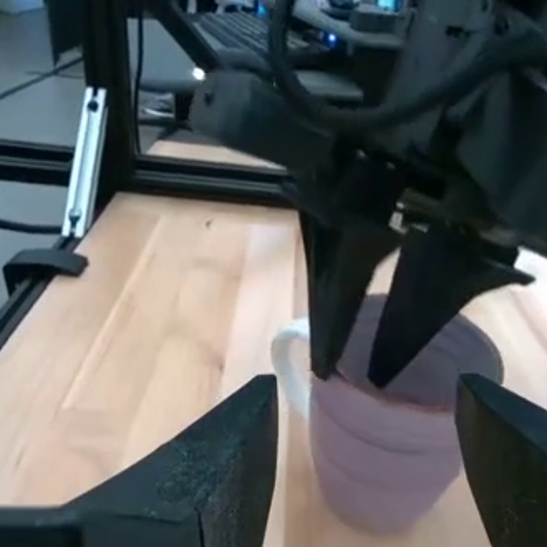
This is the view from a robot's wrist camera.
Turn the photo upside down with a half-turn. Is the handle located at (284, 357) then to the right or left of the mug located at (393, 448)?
right
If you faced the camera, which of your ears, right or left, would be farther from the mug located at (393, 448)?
right
